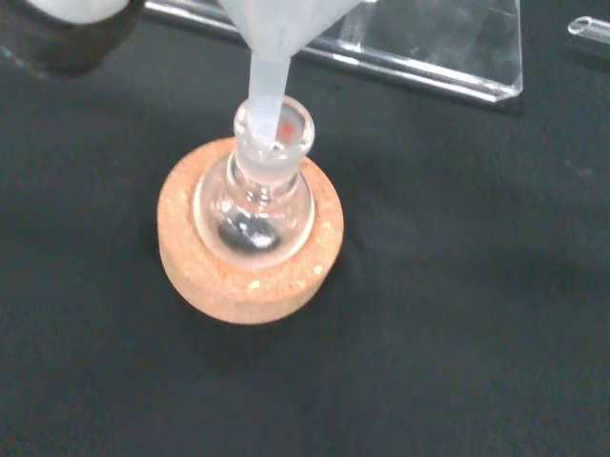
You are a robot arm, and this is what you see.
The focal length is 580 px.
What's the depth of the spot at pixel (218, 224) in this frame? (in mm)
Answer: Roughly 230 mm from the viewpoint.
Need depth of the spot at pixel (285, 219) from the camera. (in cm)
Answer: Its depth is about 23 cm.
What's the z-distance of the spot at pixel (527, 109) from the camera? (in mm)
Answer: Somewhere near 344 mm.
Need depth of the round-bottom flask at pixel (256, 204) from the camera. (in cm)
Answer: Somewhere near 22 cm.
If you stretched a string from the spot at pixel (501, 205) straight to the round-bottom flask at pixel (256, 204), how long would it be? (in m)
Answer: Approximately 0.15 m.
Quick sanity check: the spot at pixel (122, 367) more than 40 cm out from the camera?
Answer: No
